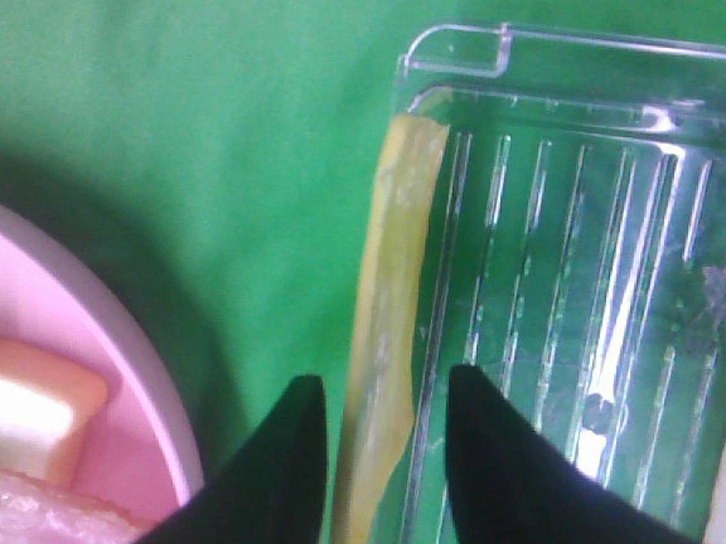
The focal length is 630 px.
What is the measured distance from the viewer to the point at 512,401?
19.5 cm

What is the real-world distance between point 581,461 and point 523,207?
0.264ft

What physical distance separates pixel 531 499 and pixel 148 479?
16.2 centimetres

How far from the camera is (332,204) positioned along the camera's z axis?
7.33 inches

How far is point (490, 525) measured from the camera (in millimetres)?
88

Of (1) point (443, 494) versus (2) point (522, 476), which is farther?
(1) point (443, 494)

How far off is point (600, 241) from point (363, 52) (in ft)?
0.286

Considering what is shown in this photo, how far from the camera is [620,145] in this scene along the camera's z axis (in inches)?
6.96

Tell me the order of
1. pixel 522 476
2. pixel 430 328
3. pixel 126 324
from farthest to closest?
pixel 430 328, pixel 126 324, pixel 522 476

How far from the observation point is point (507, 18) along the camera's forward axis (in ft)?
0.563

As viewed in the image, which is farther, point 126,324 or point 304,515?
point 126,324

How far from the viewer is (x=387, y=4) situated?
6.82 inches

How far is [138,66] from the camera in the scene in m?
0.183

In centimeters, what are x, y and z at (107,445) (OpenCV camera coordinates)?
(-8.1, 5.5, 20.4)

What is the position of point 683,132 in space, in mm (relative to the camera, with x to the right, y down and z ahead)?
(89, -39, 174)

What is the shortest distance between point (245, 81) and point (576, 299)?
0.116 m

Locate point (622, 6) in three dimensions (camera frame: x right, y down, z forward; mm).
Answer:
(70, -72, 169)

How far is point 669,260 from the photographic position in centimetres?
18.2

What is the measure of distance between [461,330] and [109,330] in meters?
0.099

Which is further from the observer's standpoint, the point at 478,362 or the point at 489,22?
the point at 478,362

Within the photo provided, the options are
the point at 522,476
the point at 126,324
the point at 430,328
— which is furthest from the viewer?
the point at 430,328

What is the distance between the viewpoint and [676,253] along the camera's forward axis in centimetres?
18.2

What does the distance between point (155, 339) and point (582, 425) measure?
13.4 cm
